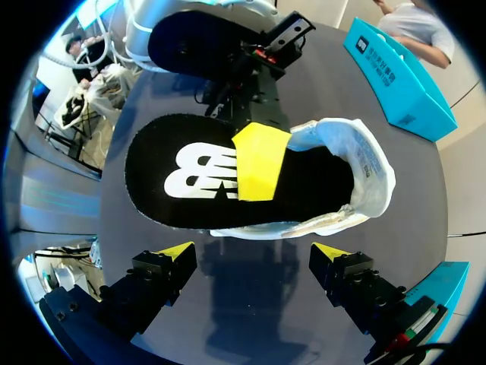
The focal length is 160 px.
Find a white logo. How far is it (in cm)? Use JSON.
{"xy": [209, 174], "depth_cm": 7.7}
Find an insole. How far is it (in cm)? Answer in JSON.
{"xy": [187, 193], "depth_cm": 7.1}
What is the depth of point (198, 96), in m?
0.256
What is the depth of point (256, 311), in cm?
18.5
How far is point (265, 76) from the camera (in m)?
0.083
